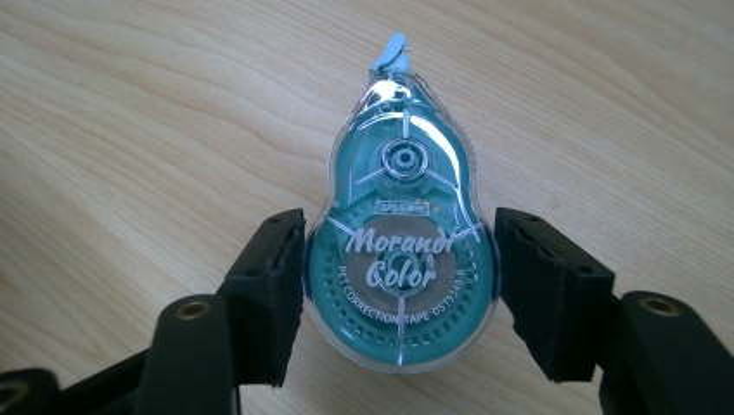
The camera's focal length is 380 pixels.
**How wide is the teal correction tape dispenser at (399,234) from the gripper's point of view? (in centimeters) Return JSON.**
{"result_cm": 4}

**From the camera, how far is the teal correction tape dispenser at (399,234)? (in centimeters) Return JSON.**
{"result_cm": 8}

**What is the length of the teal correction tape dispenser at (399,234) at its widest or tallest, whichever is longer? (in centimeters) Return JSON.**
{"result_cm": 6}

